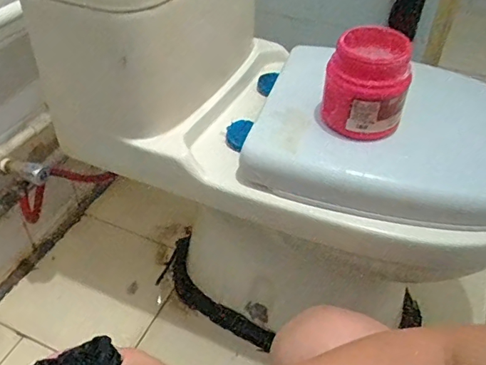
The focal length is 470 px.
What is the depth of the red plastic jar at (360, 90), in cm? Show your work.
Edges: (368, 25), (368, 141)
Real size: about 14.2 cm
Size in the image = 141 - 25 = 116 px
Distance = focal length * real size / size in the image = 470 * 14.2 / 116 = 57.5 cm
